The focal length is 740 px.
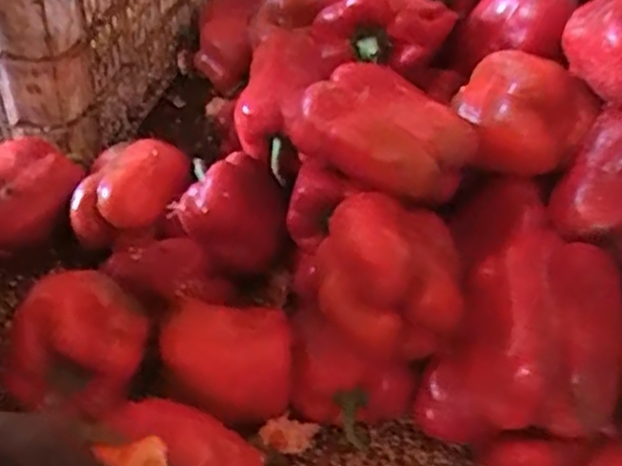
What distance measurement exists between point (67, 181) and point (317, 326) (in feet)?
0.958

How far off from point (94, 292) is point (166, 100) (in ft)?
1.307

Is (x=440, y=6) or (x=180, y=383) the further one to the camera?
(x=440, y=6)

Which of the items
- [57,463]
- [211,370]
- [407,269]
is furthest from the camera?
[211,370]

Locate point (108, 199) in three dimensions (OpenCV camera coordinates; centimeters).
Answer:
(-17.6, -2.9, 65.0)

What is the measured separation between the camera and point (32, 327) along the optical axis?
51.2 centimetres

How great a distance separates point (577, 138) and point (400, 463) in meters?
0.267

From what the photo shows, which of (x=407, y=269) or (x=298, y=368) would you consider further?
(x=298, y=368)

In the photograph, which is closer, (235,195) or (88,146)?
(235,195)

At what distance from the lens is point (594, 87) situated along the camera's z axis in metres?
0.498

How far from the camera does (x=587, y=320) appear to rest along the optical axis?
46.7 centimetres

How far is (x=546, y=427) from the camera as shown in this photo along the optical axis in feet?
1.505

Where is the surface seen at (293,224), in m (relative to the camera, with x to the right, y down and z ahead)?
(-0.013, -0.006, 0.583)

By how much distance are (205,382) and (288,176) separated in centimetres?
20.4

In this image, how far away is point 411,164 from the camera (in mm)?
513

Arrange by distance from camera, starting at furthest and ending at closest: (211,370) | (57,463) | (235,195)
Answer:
1. (235,195)
2. (211,370)
3. (57,463)

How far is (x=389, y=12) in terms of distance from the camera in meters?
0.599

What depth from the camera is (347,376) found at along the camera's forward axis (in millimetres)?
517

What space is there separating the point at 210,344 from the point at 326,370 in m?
0.083

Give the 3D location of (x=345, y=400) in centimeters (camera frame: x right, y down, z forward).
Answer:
(2.5, 12.2, 53.5)

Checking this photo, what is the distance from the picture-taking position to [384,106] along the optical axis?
21.74 inches

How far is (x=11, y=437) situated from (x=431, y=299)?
10.24 inches

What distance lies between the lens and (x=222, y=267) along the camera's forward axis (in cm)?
62.4
